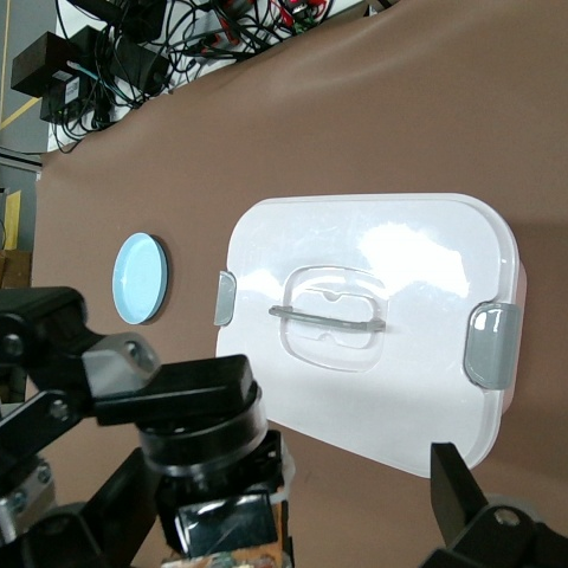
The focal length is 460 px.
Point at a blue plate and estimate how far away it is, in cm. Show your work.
Position in the image: (140, 272)
Endpoints: (140, 233), (140, 322)
Size in the image = 322 − 233 = 89 px
Real size ≈ 17.6 cm
Depth = focal length × real size ÷ size in the image = 460 × 17.6 ÷ 89 = 91.0 cm
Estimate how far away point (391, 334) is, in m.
0.401
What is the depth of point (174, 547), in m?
0.119
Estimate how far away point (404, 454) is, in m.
0.384
